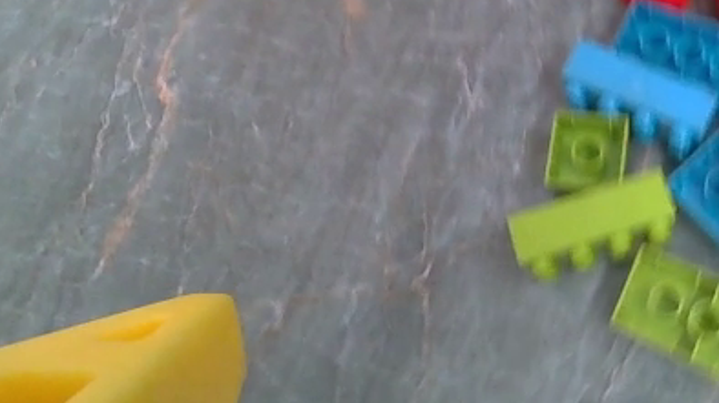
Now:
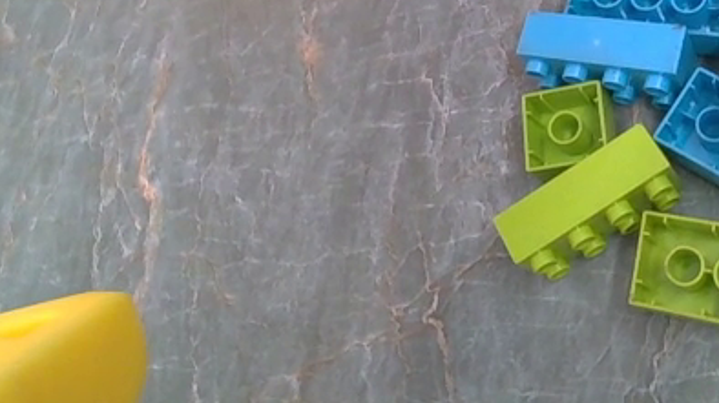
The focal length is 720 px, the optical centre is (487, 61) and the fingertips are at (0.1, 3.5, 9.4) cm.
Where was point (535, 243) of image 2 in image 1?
[540, 247]
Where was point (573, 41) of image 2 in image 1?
[617, 78]
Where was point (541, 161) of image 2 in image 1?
[556, 173]
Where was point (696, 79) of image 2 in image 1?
[715, 138]
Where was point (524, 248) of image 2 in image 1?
[530, 250]
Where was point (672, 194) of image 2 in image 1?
[667, 232]
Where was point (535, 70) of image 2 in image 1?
[573, 91]
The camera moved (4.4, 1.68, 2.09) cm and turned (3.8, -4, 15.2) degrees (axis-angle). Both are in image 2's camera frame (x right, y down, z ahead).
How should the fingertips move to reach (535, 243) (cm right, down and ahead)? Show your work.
Match in image 1: (540, 247)
Lens distortion: small
Corrected for the turn = (540, 247) rotated by (-3.8, 4, -15.2) degrees = (647, 273)
Parallax in x = 647 - 535 = 112 px
Pixels from centre = 647 - 487 = 160 px
Depth = (focal length × move right - pixels from centre × move ahead) / parallax = (720 × 4.4 - 160 × 2.09) / 112 = (3168 - 334.4) / 112 = 2833.6 / 112 = 25.3 cm
Right of the camera = (x - centre x) × depth / focal length = (535 - 487) × 25.3 / 720 = 1.7 cm
Down from the camera = (y - centre y) × depth / focal length = (243 - 61) × 25.3 / 720 = 6.4 cm
Offset = (right, down, depth) - fingertips = (1.7, 6.4, 25.3) - (0.1, 3.5, 9.4) = (1.6, 2.9, 15.9) cm
Would closing now pinch that exact spot? no
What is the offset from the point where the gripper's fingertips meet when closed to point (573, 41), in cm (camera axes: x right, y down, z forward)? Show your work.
Match in image 1: (617, 78)
Lens distortion: small
Corrected for the turn = (617, 78) rotated by (-3.8, 4, -15.2) degrees = (676, 84)
Parallax in x = 676 - 573 = 103 px
Pixels from centre = 676 - 487 = 189 px
Depth = (focal length × move right - pixels from centre × move ahead) / parallax = (720 × 4.4 - 189 × 2.09) / 103 = (3168 - 395.01) / 103 = 2772.99 / 103 = 26.9 cm
Right of the camera = (x - centre x) × depth / focal length = (573 - 487) × 26.9 / 720 = 3.2 cm
Down from the camera = (y - centre y) × depth / focal length = (41 - 61) × 26.9 / 720 = -0.7 cm
Offset = (right, down, depth) - fingertips = (3.2, -0.7, 26.9) - (0.1, 3.5, 9.4) = (3.1, -4.2, 17.5) cm
Would closing now pinch that exact spot? no
